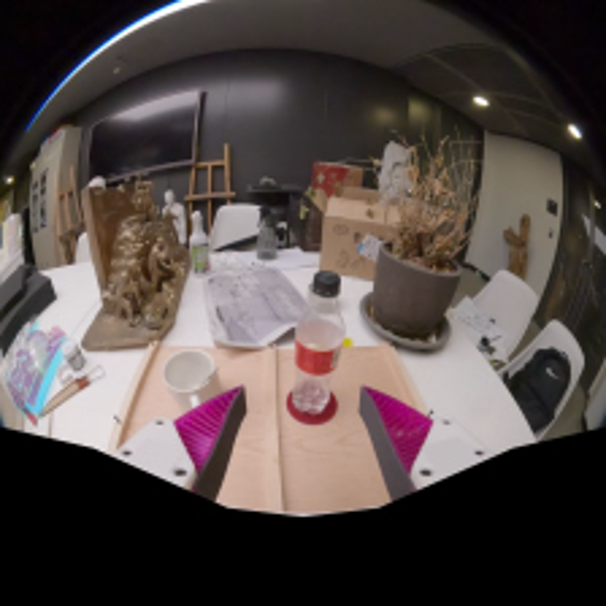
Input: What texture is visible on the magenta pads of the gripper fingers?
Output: The magenta pads have a ridged texture of parallel lines.
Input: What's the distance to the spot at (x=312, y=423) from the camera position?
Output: roughly 356 mm
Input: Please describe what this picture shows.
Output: A gripper with two magenta-padded fingers faces a bottle and a white mug on a wooden board, with a sculpture, papers, a cardboard box and a potted dried plant further back on the table.
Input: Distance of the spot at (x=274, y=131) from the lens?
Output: roughly 1854 mm
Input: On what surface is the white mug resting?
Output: A light wooden board.
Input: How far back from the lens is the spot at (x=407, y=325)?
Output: roughly 530 mm
